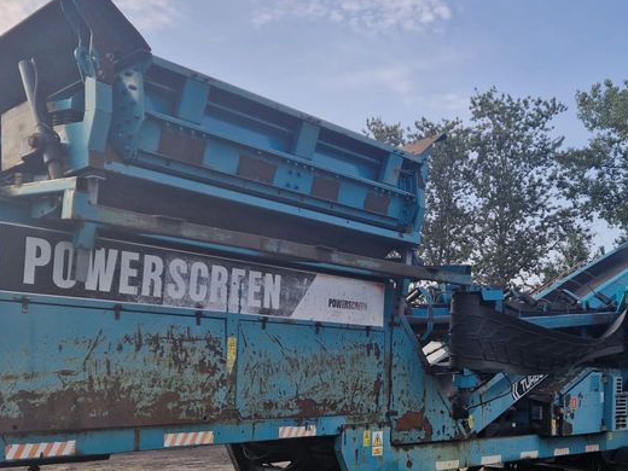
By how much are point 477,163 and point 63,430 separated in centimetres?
2549

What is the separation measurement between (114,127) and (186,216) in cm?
81

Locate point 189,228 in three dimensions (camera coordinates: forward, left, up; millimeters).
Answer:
(4756, 776, 33)

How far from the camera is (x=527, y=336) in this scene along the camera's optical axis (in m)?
7.00

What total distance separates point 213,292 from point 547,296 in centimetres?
515

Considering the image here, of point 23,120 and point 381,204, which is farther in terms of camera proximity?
point 381,204

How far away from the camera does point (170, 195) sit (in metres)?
5.08

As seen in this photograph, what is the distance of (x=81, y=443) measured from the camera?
444 centimetres

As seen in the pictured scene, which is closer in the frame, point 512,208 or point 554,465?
point 554,465

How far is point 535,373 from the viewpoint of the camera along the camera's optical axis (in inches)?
282

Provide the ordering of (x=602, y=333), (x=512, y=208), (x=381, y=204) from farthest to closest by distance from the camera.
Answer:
(x=512, y=208) → (x=602, y=333) → (x=381, y=204)

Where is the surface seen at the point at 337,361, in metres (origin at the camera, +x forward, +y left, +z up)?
(5.85, -0.19, -1.00)

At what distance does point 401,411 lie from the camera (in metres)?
6.30

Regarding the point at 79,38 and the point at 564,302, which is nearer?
the point at 79,38

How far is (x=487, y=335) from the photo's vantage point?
21.8ft

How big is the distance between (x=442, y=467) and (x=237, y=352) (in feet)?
8.26

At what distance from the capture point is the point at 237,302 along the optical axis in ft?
17.3

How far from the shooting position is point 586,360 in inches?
310

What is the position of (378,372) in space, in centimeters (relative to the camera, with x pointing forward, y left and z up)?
(619, -55, -116)

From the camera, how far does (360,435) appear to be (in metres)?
5.94

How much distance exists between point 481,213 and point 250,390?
938 inches

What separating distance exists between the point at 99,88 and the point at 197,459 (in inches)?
431

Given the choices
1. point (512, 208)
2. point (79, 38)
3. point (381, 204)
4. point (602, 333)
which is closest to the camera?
point (79, 38)
